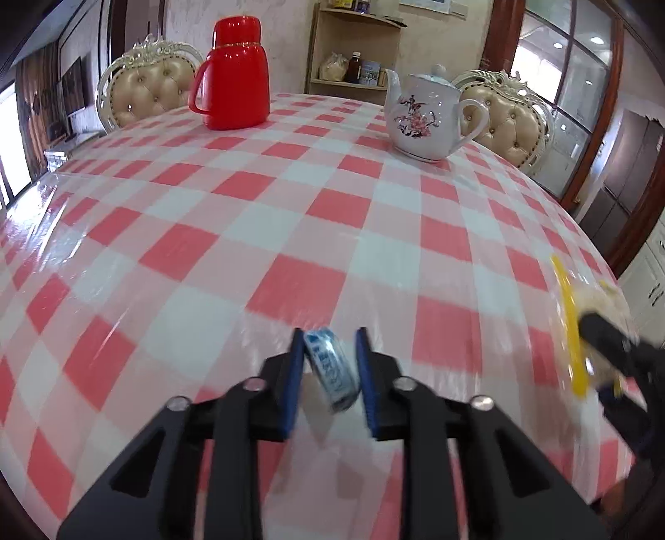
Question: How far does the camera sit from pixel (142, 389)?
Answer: Around 10.9 centimetres.

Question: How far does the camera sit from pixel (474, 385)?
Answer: Around 13.7 centimetres.

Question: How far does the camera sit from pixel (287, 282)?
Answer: Around 17.8 centimetres.

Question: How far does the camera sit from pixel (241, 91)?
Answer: Around 35.0 centimetres.

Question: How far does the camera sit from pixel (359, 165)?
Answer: Around 32.7 centimetres.

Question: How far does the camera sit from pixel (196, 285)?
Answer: Around 16.6 centimetres.

